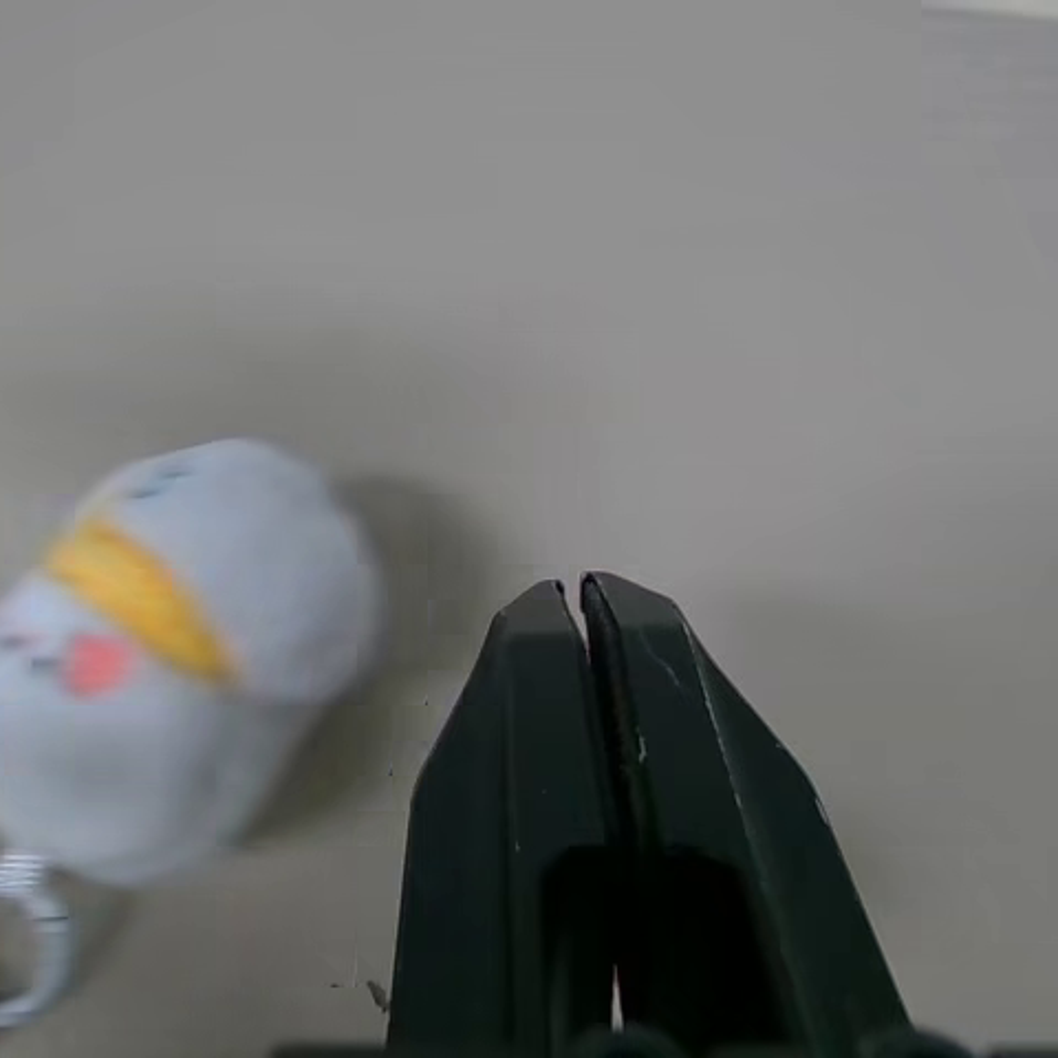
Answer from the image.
Prompt: Give me a length estimate for the small white plush charm at (x=157, y=651). Use cm.
Response: 7.1 centimeters

Prompt: How wide does the hand have to open to take the small white plush charm at (x=157, y=651)? Use cm.
Response: 4.9 centimeters

Prompt: The small white plush charm at (x=157, y=651) — depth? Use cm.
Response: 12.4 centimeters

